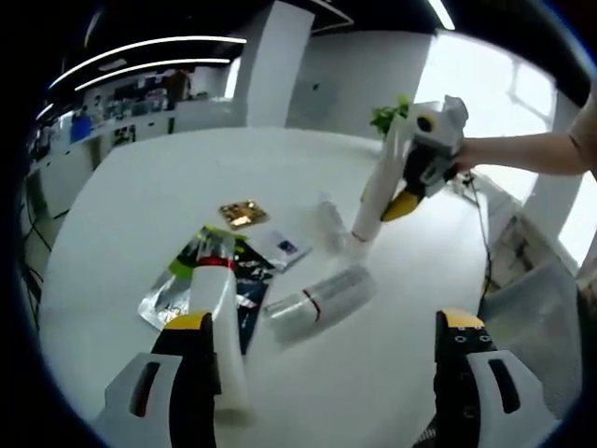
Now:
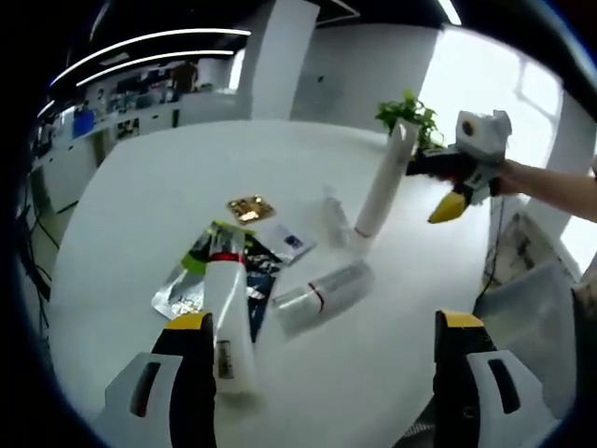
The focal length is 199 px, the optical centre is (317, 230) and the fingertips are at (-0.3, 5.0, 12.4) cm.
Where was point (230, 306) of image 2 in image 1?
[219, 315]
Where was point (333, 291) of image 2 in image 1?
[330, 299]
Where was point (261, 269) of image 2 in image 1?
[253, 276]
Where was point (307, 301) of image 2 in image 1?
[302, 310]
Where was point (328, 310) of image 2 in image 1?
[325, 319]
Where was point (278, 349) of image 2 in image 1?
[271, 360]
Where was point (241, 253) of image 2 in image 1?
[230, 258]
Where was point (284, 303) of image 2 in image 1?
[278, 312]
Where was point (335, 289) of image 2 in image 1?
[332, 296]
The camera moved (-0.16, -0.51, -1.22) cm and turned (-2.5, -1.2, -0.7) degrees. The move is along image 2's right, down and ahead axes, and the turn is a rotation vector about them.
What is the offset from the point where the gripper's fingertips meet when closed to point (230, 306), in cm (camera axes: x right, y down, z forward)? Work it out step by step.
Match in image 1: (219, 315)
Lens distortion: too large to triangulate
Estimated depth ≈ 13.8 cm
Right of the camera ≈ -6.8 cm
Down from the camera ≈ 6.0 cm
Offset = (right, down, depth) − fingertips = (-6.8, 6.0, 13.8) − (-0.3, 5.0, 12.4) = (-6.5, 1.0, 1.4) cm
Between the fingers? no
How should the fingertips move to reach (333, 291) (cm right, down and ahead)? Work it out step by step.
Match in image 1: (330, 299)
Lens distortion: small
Corrected for the turn = (330, 299) rotated by (2.5, 1.2, 0.7) degrees = (333, 290)
Shift in y = 290 − 291 = -1 px, too small to triangulate
Estimated depth ≈ 18.7 cm
Right of the camera ≈ 1.6 cm
Down from the camera ≈ 6.0 cm
Offset = (right, down, depth) − fingertips = (1.6, 6.0, 18.7) − (-0.3, 5.0, 12.4) = (1.9, 1.0, 6.3) cm
Between the fingers? no
